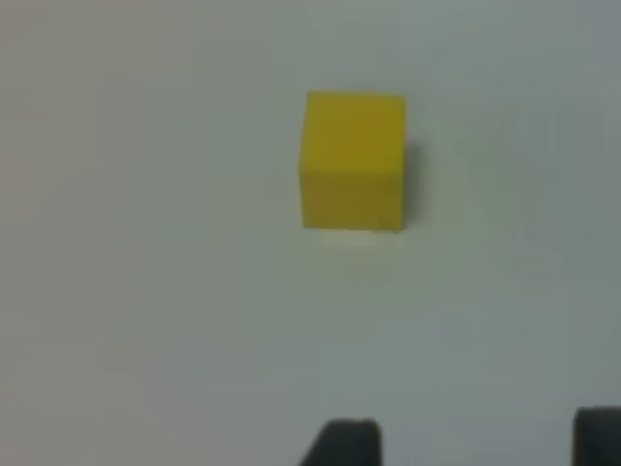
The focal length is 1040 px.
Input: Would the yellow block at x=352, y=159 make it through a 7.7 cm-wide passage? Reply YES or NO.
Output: YES.
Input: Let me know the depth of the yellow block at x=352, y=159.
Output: Approximately 39.4 cm.
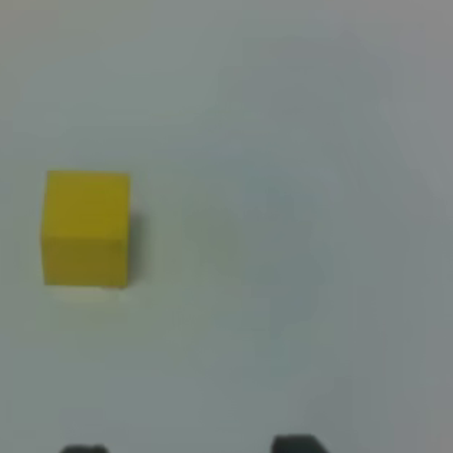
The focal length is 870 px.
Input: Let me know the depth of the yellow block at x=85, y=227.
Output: Approximately 39.4 cm.
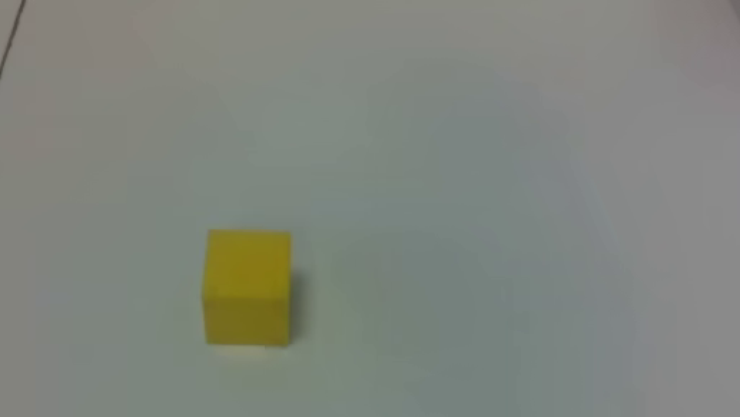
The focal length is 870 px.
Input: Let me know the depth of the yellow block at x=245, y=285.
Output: Approximately 39.3 cm.
